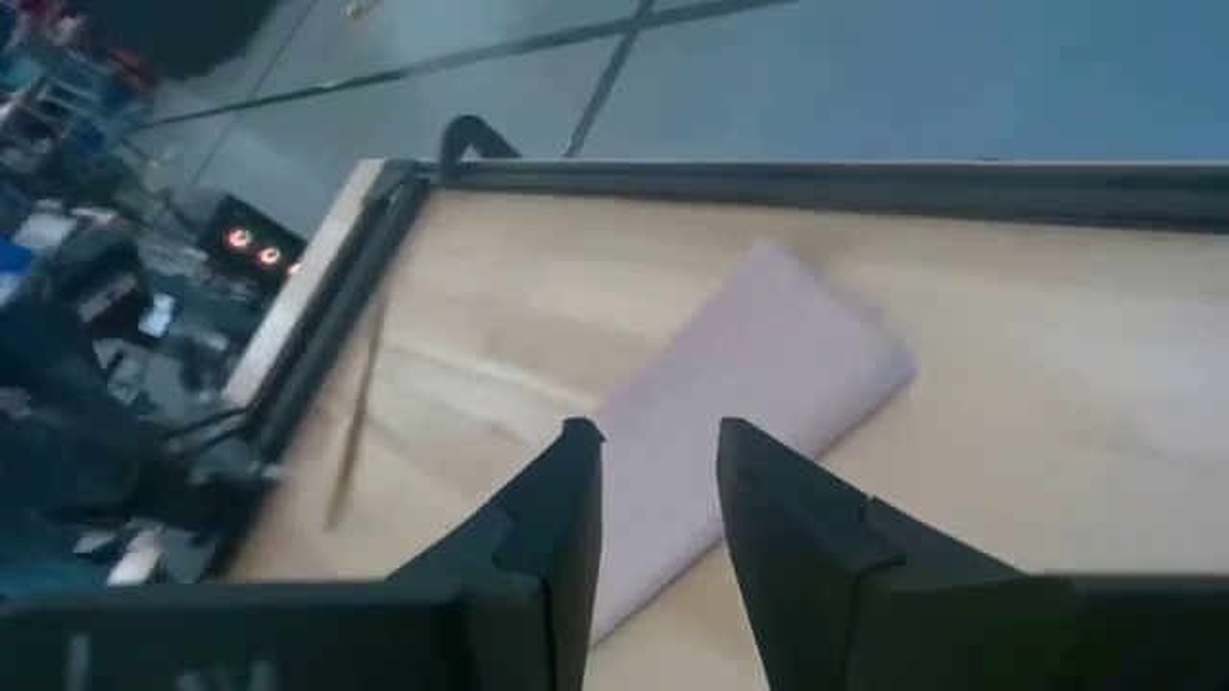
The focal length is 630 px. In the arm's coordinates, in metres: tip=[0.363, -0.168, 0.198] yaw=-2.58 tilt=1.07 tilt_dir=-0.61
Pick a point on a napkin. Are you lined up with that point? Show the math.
Napkin: pixel (757, 365)
Spot straight below the gripper: (931, 618)
Offset right in the picture ≈ -0.053 m
Offset up in the picture ≈ 0.132 m
Picture right, in the arm's axes = (cos(yaw), sin(yaw)) = (cos(-2.58), sin(-2.58)) = (-0.846, -0.533)
Picture up, in the arm's axes = (-sin(yaw), cos(yaw)) = (0.533, -0.846)
Move = offset right * picture right + offset up * picture up = -0.053 * (-0.846, -0.533) + 0.132 * (0.533, -0.846) = (0.115, -0.083) m
New position = tip + move = (0.363, -0.168) + (0.115, -0.083) = (0.478, -0.251) m
Length of the move = sqrt(0.115^2 + (-0.083)^2) = 0.142 m
Lined up (within 0.02 m)? 0.142 >= 0.02, so no
